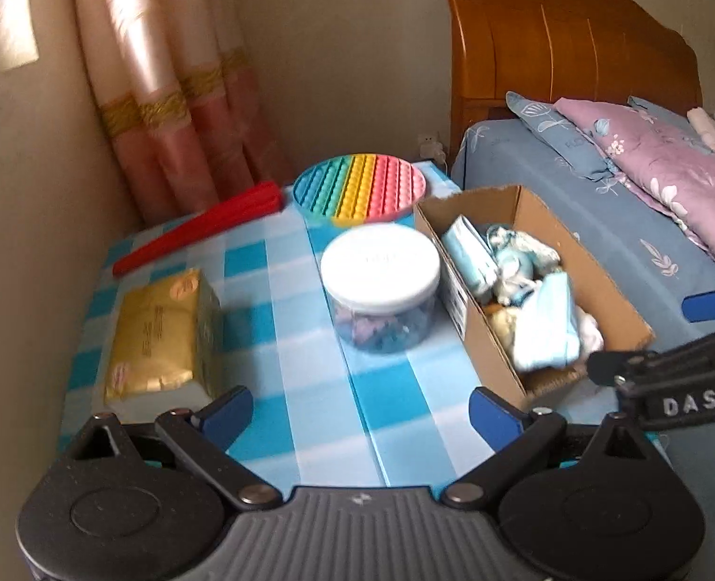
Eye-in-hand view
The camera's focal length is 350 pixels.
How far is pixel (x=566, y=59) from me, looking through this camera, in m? 0.903 meters or so.
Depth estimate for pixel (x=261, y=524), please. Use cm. About 5.0 centimeters.
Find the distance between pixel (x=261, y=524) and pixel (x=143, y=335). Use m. Close to 0.274 meters.
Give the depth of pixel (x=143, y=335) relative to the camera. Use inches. 10.4 inches, roughly.
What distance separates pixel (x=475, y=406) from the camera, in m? About 0.125 meters.
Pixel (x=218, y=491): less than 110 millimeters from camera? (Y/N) Y.
